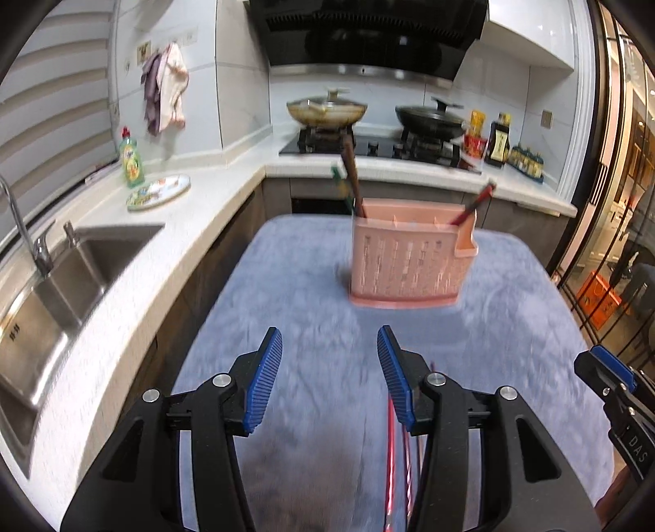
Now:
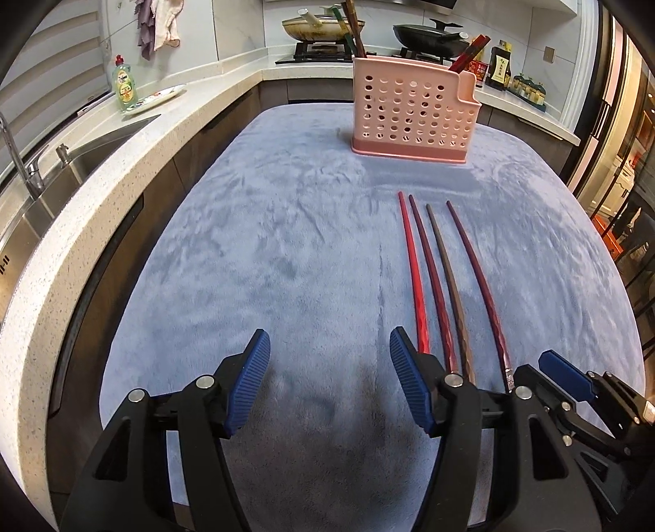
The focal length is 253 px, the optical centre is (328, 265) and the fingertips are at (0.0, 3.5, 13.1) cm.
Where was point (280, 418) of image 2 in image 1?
out of view
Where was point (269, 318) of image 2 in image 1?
[277, 477]
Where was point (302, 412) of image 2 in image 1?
out of view
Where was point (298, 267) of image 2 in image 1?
[298, 438]
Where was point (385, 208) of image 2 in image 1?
[373, 377]
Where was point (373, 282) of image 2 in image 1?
[357, 450]
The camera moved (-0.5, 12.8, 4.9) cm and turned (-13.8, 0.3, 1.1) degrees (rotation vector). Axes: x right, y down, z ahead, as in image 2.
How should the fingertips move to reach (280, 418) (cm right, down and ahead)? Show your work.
In image 1: out of view, so can't triangulate
Depth ~ 14.4 cm
Right of the camera ~ -3.2 cm
Down from the camera ~ 10.2 cm
From the fingertips = (right, down, depth) - fingertips = (-3.2, 10.2, 14.4) - (0.0, 3.5, 13.1) = (-3.2, 6.7, 1.3) cm
Between the fingers? no
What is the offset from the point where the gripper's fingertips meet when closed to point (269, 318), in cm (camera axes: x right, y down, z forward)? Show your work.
In image 1: (277, 477)
Lens distortion: too large to triangulate
Depth ~ 18.9 cm
Right of the camera ~ -4.6 cm
Down from the camera ~ 4.1 cm
From the fingertips = (right, down, depth) - fingertips = (-4.6, 4.1, 18.9) - (0.0, 3.5, 13.1) = (-4.6, 0.6, 5.8) cm
Between the fingers? no
